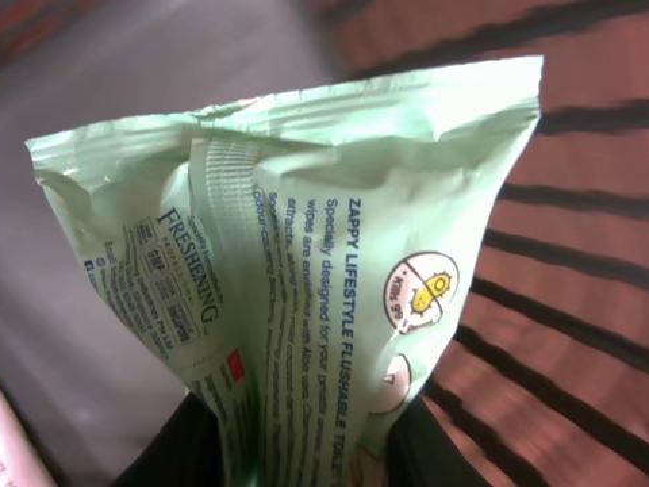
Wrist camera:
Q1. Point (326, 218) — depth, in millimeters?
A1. 65

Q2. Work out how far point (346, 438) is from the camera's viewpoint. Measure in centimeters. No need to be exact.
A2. 6

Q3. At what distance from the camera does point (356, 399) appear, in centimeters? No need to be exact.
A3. 6

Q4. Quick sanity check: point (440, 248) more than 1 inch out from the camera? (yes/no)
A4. yes

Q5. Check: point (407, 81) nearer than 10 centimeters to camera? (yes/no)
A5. yes

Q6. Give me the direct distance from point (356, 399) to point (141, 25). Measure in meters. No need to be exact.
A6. 0.22

